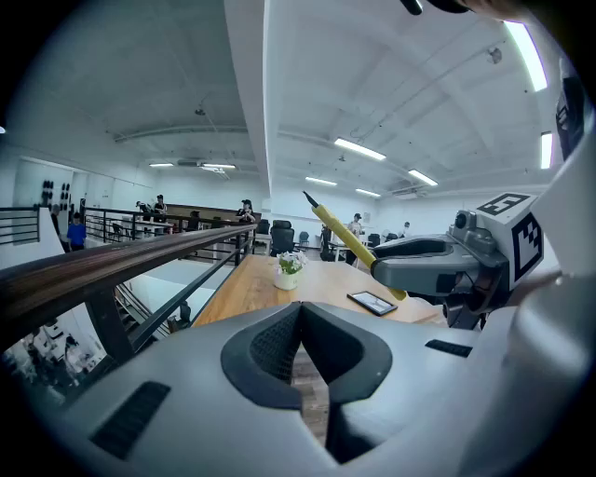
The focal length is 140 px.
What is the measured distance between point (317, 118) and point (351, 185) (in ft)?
12.33

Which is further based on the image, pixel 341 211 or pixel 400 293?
pixel 341 211

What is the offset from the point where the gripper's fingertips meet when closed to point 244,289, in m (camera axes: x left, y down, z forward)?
(0.248, 0.182, 0.472)

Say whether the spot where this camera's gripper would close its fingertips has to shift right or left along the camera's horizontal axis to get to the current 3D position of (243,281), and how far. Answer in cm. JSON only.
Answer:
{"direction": "left", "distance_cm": 28.2}

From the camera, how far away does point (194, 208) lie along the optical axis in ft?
16.12

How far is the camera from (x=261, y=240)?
2798 millimetres

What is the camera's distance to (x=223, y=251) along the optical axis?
261.0 centimetres

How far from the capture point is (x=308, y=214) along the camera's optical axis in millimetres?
6162

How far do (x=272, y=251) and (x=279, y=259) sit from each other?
1.92 meters

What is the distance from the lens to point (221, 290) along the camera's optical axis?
1.733ft

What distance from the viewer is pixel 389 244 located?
147 millimetres

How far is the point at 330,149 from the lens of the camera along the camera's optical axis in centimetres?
386.9

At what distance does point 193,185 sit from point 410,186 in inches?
347.76

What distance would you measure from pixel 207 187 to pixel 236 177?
4.292 ft

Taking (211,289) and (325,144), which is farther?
(325,144)

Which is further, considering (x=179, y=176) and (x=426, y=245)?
(x=179, y=176)

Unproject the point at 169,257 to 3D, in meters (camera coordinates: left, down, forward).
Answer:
(0.396, 0.065, 0.342)

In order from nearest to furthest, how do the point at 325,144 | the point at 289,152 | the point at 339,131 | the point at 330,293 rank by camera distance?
1. the point at 330,293
2. the point at 339,131
3. the point at 325,144
4. the point at 289,152

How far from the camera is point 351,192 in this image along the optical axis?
19.976ft

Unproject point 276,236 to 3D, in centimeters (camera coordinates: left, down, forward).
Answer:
(44.0, -0.8, 275.5)

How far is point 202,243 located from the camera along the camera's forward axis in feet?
1.83

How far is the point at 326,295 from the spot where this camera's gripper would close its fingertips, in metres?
0.59

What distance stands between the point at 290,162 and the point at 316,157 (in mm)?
1079

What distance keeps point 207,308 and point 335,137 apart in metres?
4.36

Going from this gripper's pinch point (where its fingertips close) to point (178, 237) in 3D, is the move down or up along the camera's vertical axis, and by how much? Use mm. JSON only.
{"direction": "up", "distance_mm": 52}

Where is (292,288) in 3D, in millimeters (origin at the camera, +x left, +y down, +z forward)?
(27, 258, 671)

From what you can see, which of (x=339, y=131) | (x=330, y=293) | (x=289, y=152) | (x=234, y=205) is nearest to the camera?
(x=330, y=293)
